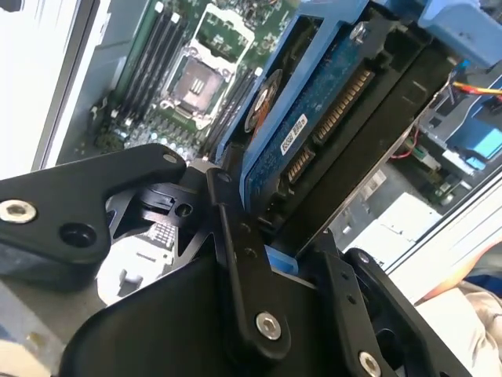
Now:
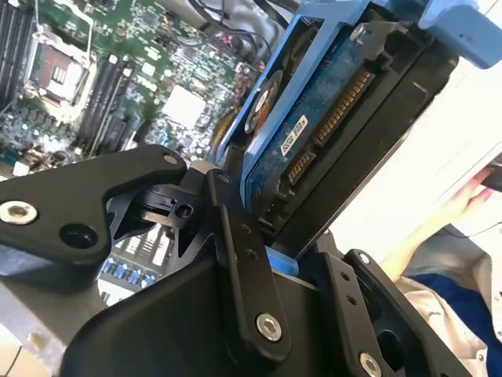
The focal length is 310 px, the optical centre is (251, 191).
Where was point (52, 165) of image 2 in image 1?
hidden
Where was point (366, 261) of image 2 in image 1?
on the gripper
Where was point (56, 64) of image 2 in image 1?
[196, 76]
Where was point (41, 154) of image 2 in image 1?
hidden
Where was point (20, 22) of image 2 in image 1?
[171, 37]
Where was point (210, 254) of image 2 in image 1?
on the gripper
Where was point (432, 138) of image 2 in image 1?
out of view
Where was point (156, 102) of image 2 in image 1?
hidden
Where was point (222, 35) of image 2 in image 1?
hidden
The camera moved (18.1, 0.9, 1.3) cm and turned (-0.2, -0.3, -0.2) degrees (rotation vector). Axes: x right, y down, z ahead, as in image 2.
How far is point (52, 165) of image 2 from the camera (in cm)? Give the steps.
Same point in image 1: hidden, so can't triangulate
Depth by eye ≈ 46.0 cm
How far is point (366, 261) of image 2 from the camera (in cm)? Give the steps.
Same point in image 1: it moves with the camera, so can't triangulate
Depth by eye ≈ 11.3 cm
